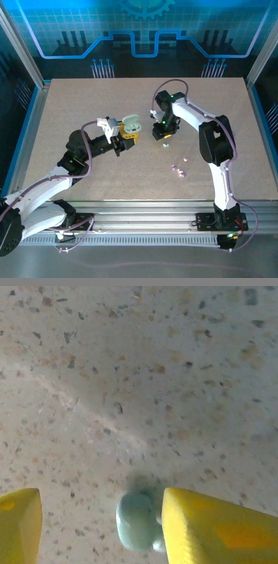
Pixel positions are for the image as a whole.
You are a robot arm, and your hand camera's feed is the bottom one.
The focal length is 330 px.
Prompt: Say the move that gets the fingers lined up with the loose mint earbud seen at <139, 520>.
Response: Right 0.014 metres; down 0.024 metres

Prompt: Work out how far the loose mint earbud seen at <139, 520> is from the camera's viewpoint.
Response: Approx. 0.118 metres

